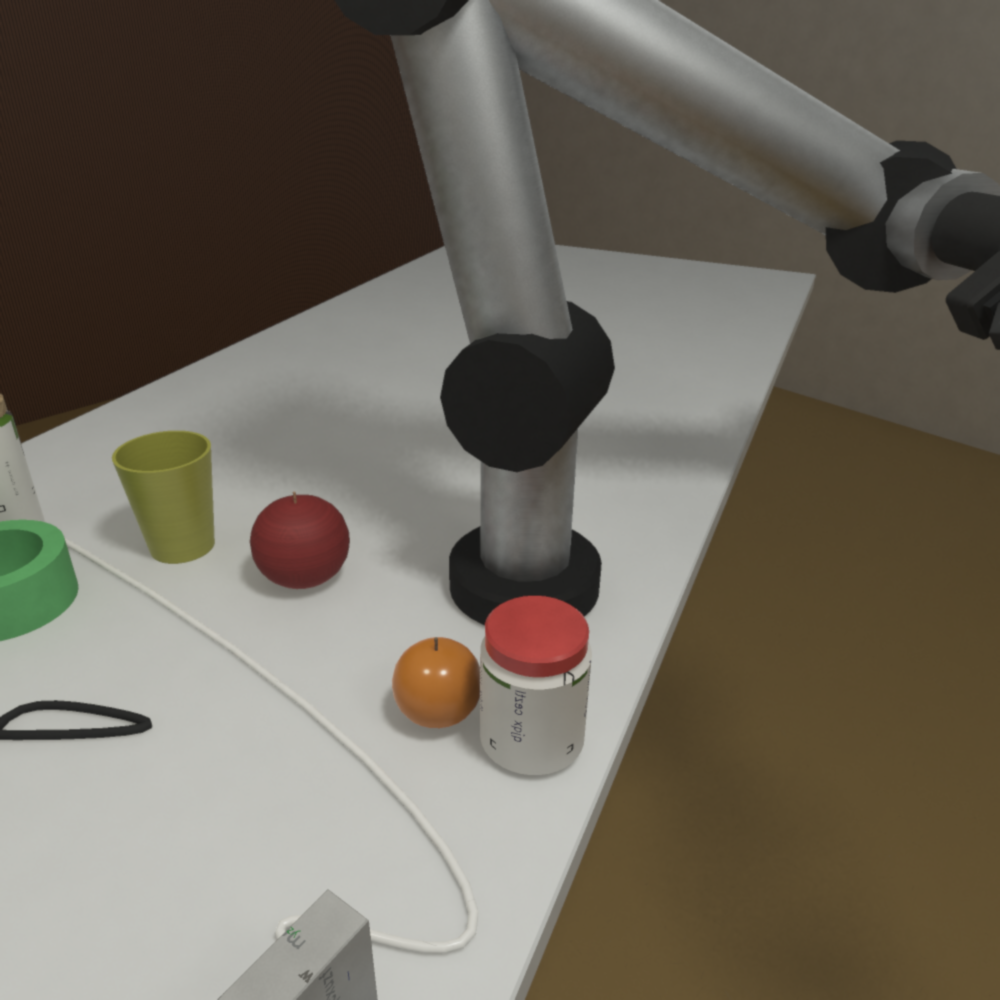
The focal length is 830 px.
the cup at [170, 493] or the jar at [534, 684] nearer to camera
(1) the jar
(2) the cup
1
I'd like to know which is nearer the camera: the spot at pixel [464, 5] or the spot at pixel [633, 126].
(1) the spot at pixel [464, 5]
(2) the spot at pixel [633, 126]
1
If I'm looking through this camera, how far away is the spot at pixel [867, 778]?
(1) 264 centimetres
(2) 167 centimetres
(3) 656 centimetres
(4) 416 centimetres
2
What's nearer the camera in this picture, the spot at pixel [959, 162] or the spot at pixel [503, 706]?
(1) the spot at pixel [503, 706]
(2) the spot at pixel [959, 162]
1
